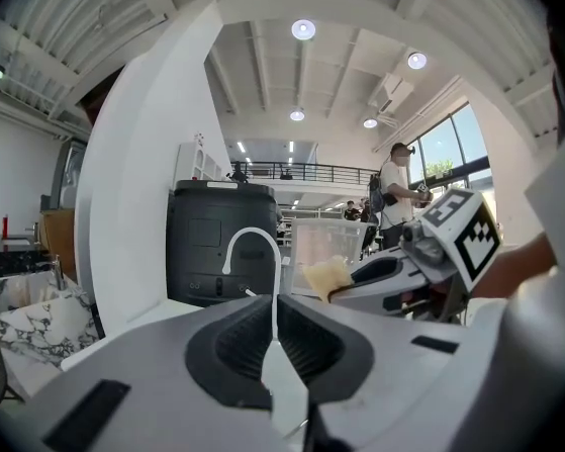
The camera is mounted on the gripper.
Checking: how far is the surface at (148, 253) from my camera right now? Close to 46cm.
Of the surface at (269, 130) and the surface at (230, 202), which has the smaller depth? The surface at (230, 202) is nearer.
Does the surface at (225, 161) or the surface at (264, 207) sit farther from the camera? The surface at (225, 161), it's more distant.
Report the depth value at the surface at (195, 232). That's 64cm.
